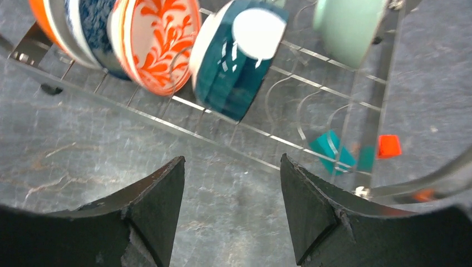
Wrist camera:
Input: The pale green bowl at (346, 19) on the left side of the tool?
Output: No.
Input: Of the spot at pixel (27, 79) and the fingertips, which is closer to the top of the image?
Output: The spot at pixel (27, 79).
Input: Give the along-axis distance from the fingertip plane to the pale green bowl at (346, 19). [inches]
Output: 6.1 inches.
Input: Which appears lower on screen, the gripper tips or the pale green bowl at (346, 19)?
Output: The gripper tips.
